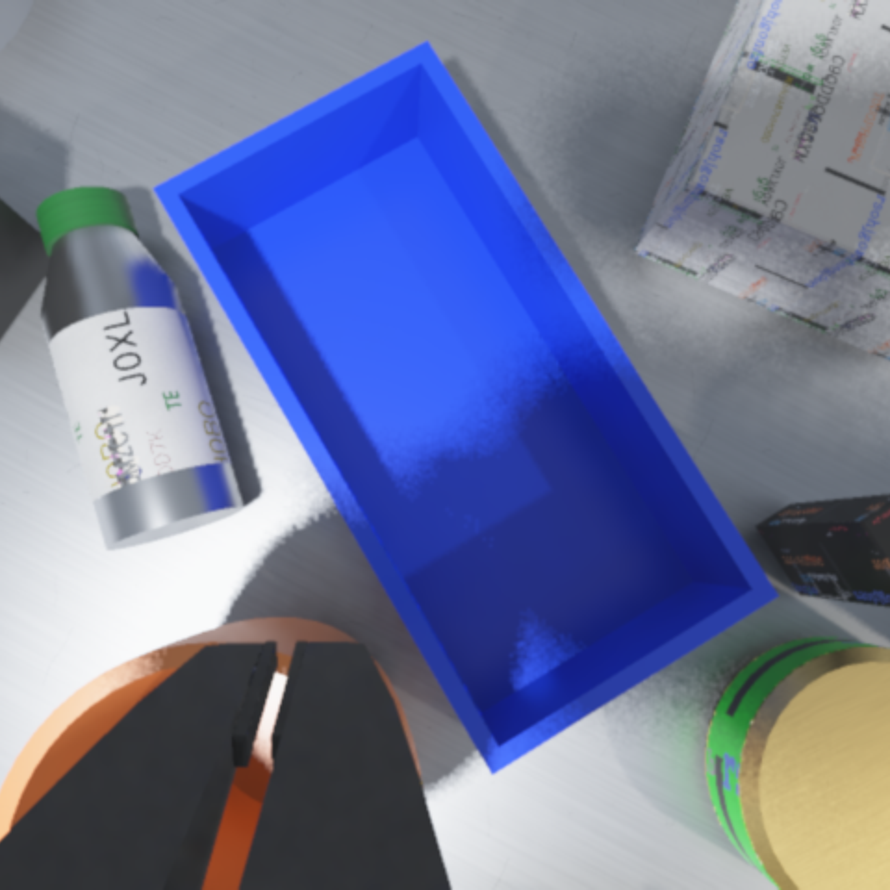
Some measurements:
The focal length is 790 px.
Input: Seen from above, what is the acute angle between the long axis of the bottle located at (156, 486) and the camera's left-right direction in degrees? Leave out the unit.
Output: 71
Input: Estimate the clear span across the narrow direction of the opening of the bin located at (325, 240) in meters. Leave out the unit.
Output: 0.086
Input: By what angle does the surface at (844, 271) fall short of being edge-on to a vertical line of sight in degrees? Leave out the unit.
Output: 0
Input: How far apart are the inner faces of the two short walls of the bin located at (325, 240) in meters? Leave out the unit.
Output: 0.187
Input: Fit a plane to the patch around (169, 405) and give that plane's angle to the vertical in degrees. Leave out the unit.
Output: 54
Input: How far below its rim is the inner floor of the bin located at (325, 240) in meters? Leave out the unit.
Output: 0.045
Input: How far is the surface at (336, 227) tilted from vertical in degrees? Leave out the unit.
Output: 90
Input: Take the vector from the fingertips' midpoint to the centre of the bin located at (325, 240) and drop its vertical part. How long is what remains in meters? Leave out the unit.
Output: 0.070
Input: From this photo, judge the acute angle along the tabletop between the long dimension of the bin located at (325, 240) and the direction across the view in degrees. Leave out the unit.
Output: 59
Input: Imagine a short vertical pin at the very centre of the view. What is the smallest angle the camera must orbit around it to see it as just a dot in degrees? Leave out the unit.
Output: 8
